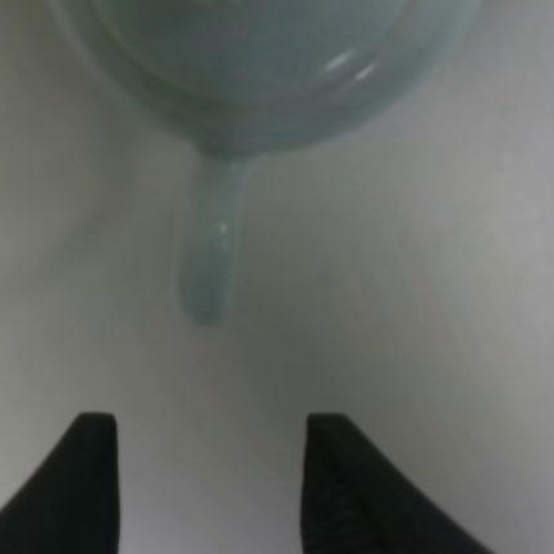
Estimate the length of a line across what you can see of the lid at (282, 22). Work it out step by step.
Physical size ≈ 6.7 cm
Edge pixels: (102, 22), (399, 22)
Apparent size = 399 − 102 = 297 px
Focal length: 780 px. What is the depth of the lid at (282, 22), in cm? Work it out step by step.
Distance from the camera = focal length × physical size ÷ apparent size = 780 × 6.7 ÷ 297 = 17.6 cm
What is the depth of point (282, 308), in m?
0.20
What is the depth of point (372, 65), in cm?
17.6
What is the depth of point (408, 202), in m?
0.18
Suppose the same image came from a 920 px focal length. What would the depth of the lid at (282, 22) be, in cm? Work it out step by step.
Distance from the camera = focal length × physical size ÷ apparent size = 920 × 6.7 ÷ 297 = 20.8 cm
